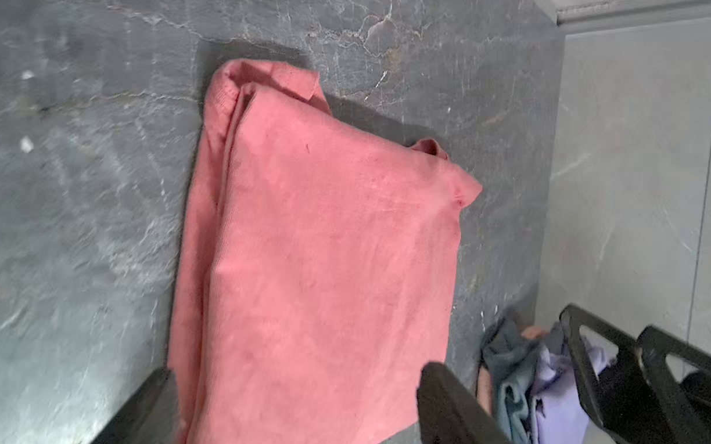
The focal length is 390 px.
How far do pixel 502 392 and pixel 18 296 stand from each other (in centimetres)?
49.3

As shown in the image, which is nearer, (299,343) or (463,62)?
(299,343)

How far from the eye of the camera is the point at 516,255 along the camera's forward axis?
0.591 m

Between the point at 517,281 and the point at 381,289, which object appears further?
the point at 517,281

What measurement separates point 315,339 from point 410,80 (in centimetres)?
20.0

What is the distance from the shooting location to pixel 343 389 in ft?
0.887

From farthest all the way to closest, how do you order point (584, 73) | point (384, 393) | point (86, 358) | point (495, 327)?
point (584, 73)
point (495, 327)
point (384, 393)
point (86, 358)

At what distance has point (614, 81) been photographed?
2.172 ft

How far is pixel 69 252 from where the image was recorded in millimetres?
144

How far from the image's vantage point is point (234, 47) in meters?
0.186

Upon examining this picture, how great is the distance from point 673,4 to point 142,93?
740mm

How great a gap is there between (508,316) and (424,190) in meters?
0.354

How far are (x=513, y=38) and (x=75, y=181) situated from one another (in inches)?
19.11

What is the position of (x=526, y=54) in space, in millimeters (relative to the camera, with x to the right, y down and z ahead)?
(214, -203, 516)

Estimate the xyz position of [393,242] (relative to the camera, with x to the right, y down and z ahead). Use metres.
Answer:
(0.025, 0.012, 0.293)

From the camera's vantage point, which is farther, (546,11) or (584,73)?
(584,73)

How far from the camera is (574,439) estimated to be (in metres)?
0.618

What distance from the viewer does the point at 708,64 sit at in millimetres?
600

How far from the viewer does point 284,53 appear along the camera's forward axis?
0.694ft

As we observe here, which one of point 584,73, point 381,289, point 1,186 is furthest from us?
point 584,73

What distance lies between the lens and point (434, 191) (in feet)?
1.057

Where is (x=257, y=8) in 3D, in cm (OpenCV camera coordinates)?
(-5.3, -10.6, 19.1)

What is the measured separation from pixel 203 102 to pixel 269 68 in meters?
0.039
